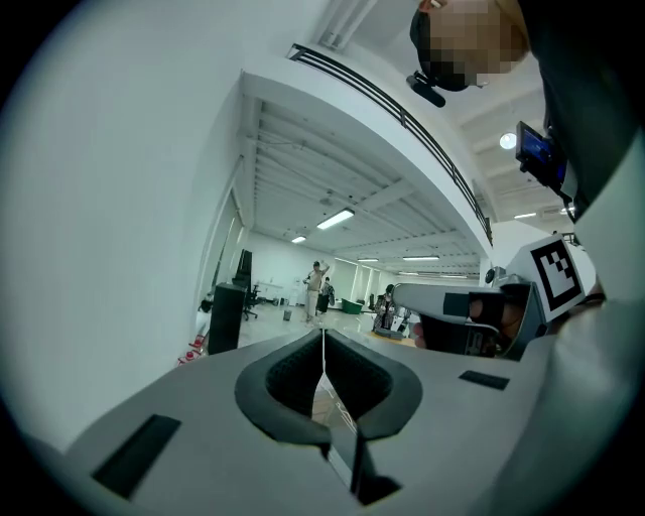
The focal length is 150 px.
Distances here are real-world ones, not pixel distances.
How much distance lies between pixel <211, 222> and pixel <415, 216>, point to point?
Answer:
Estimated: 3.21m.
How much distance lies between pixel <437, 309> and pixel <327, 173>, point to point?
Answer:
Estimated: 2.29m.
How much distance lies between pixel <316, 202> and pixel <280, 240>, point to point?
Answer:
Estimated: 2.92m.
